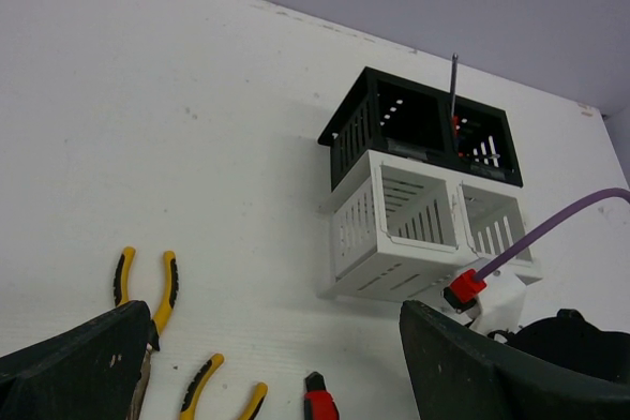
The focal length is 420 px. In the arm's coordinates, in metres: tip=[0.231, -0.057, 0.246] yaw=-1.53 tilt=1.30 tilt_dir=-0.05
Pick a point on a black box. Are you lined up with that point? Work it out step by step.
Black box: pixel (373, 107)
Where the gripper would land if lowered vertically: (191, 385)
Gap right in the image: about 0.141 m
Gap up in the image: about 0.258 m
Image right, in the arm's axes = (cos(yaw), sin(yaw)) = (cos(-1.53), sin(-1.53)) = (0.041, -0.999)
Image up, in the arm's axes = (-sin(yaw), cos(yaw)) = (0.999, 0.041)
Move = gap right * image right + gap up * image up = 0.141 * (0.041, -0.999) + 0.258 * (0.999, 0.041) = (0.264, -0.130) m
Target = tip + move = (0.231, -0.057) + (0.264, -0.130) = (0.495, -0.187) m
Distance to move = sqrt(0.264^2 + (-0.130)^2) = 0.294 m
Lined up (within 0.02 m)? 0.294 >= 0.02, so no
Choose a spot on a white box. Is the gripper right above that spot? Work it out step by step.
White box: pixel (373, 229)
Where the gripper would land if lowered vertically: (191, 385)
Gap right in the image: about 0.131 m
Gap up in the image: about 0.124 m
Image right, in the arm's axes = (cos(yaw), sin(yaw)) = (cos(-1.53), sin(-1.53)) = (0.041, -0.999)
Image up, in the arm's axes = (-sin(yaw), cos(yaw)) = (0.999, 0.041)
Move = gap right * image right + gap up * image up = 0.131 * (0.041, -0.999) + 0.124 * (0.999, 0.041) = (0.129, -0.126) m
Target = tip + move = (0.231, -0.057) + (0.129, -0.126) = (0.360, -0.183) m
Distance to move = sqrt(0.129^2 + (-0.126)^2) = 0.180 m
Lined up (within 0.02 m)? 0.180 >= 0.02, so no
